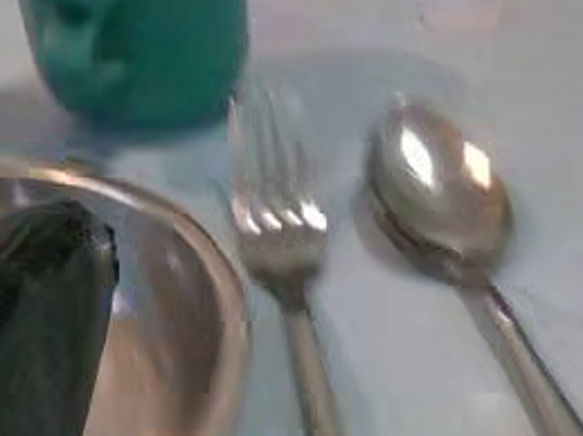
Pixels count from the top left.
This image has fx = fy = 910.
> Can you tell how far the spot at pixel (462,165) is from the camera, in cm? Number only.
26.3
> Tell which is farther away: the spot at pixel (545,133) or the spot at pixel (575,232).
spot at pixel (545,133)
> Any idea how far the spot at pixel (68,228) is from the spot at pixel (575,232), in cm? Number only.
20.2
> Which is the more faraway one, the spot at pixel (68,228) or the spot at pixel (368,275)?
spot at pixel (368,275)
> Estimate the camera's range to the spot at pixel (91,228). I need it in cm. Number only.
9.8
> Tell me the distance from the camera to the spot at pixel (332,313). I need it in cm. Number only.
23.7
